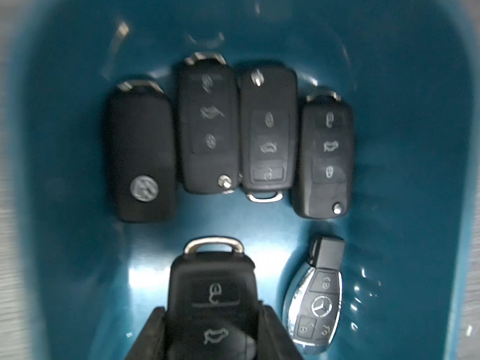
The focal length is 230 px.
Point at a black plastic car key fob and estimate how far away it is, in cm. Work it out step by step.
Location: (212, 296)
Opposite edges: (166, 321), (257, 321)
Apparent size = 257 - 166 = 91 px
True size ≈ 3.0 cm
Depth = focal length × true size / apparent size = 230 × 3.0 / 91 = 7.6 cm
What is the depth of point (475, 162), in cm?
8.3
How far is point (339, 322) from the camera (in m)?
0.150
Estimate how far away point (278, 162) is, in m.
0.119
